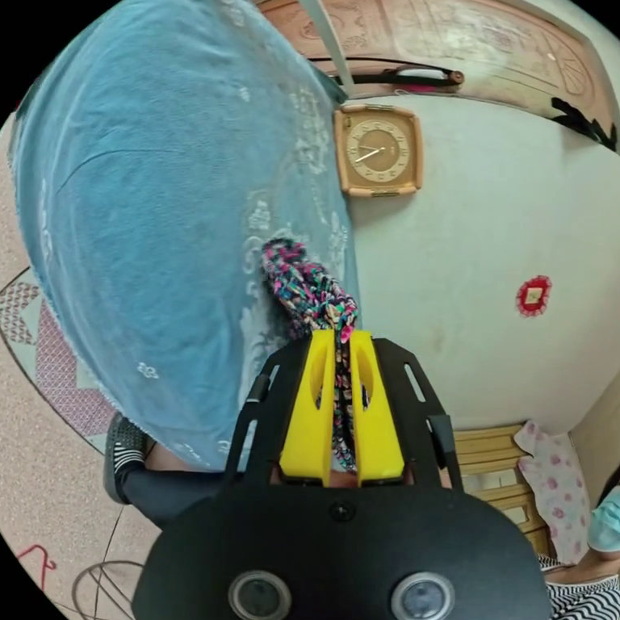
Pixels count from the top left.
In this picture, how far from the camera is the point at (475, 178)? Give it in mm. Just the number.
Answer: 1008
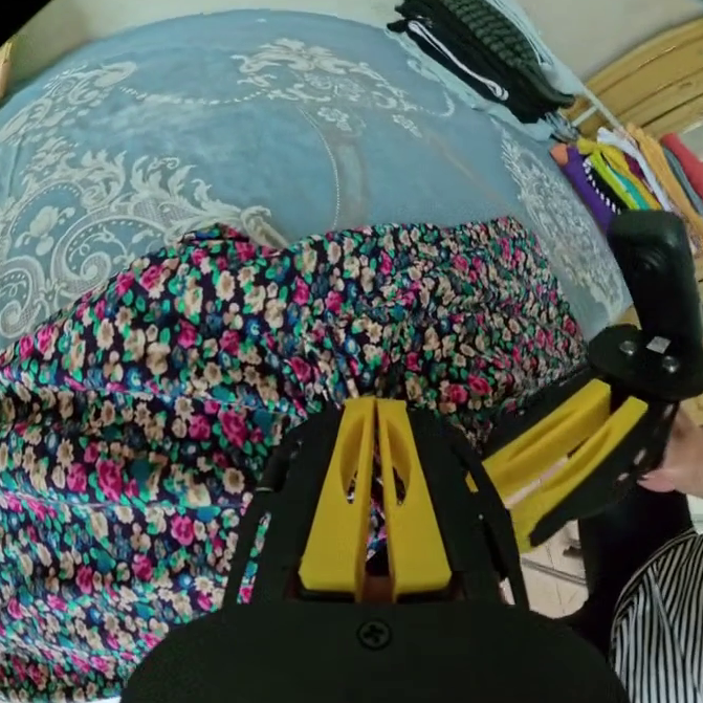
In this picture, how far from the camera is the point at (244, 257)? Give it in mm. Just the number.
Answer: 237
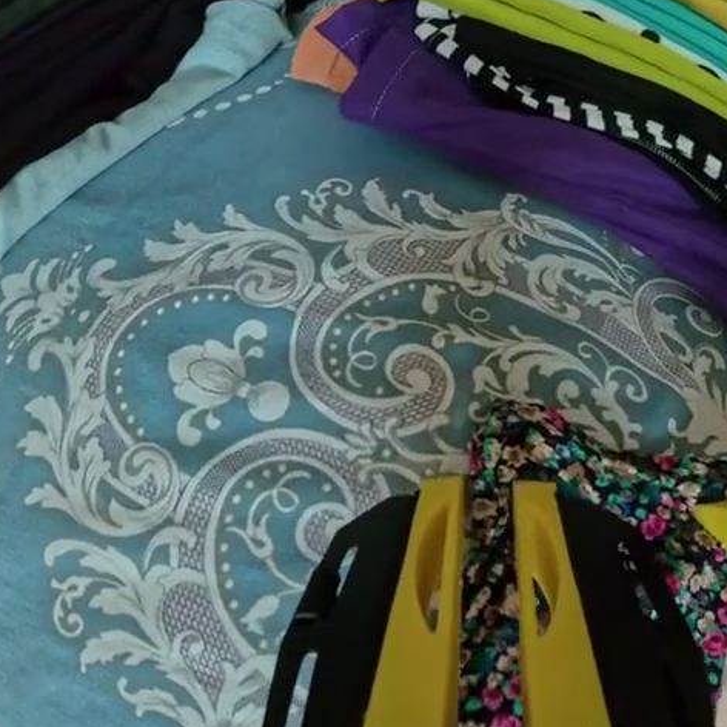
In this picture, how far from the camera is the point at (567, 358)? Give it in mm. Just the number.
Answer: 287
